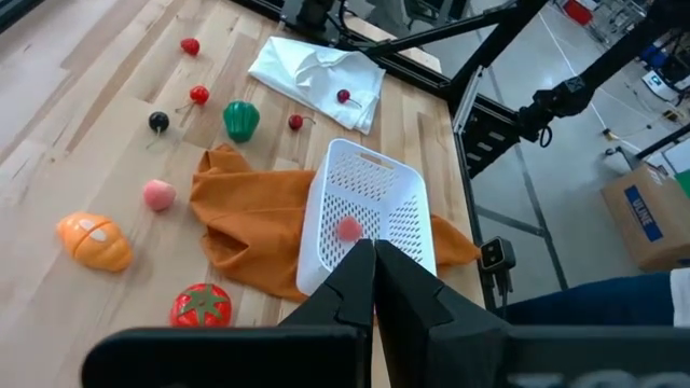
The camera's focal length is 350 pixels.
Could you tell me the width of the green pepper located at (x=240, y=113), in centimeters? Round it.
4 cm
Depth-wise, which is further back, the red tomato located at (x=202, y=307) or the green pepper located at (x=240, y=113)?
the green pepper
